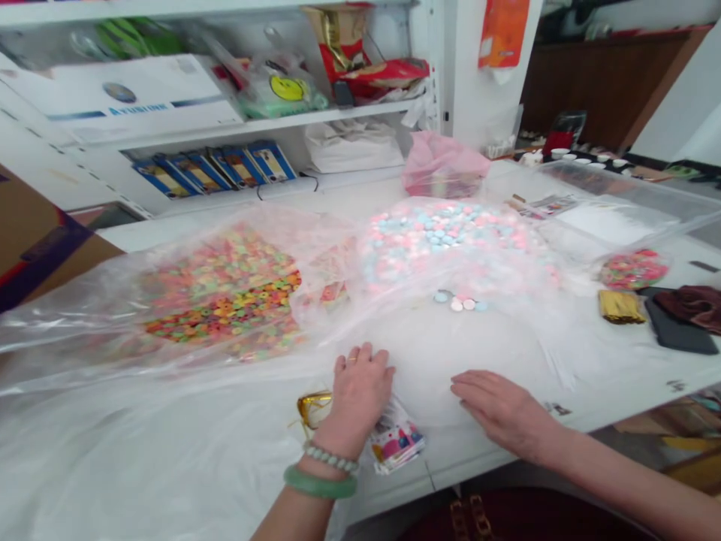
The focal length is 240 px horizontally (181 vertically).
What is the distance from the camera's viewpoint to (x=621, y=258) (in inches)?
14.53

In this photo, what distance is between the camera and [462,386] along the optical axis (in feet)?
0.909

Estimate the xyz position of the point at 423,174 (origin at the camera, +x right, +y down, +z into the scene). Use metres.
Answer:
(0.207, -0.418, 0.760)

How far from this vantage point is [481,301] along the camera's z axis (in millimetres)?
438

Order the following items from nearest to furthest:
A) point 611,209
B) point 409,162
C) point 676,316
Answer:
point 676,316 < point 611,209 < point 409,162

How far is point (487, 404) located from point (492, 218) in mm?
507

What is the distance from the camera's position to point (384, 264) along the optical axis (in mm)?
539

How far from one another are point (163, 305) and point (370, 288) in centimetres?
37.8

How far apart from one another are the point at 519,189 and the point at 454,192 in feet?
0.672

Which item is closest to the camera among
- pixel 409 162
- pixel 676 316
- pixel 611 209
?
pixel 676 316

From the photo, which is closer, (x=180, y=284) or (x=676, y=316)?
(x=676, y=316)

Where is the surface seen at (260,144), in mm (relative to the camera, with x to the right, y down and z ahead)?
(-410, -721, 1169)

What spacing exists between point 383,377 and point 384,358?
0.054 m

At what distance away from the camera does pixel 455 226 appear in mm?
545

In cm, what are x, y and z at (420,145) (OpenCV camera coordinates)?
(20.0, -55.7, 78.1)

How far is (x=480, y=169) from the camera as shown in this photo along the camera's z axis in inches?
26.45

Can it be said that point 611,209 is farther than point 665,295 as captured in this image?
Yes

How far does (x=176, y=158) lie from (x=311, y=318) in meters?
1.103

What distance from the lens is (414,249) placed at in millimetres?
534

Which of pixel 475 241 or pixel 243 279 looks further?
pixel 243 279

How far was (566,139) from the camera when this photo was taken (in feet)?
3.265

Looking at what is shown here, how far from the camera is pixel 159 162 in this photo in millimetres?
1137

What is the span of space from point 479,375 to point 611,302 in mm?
338
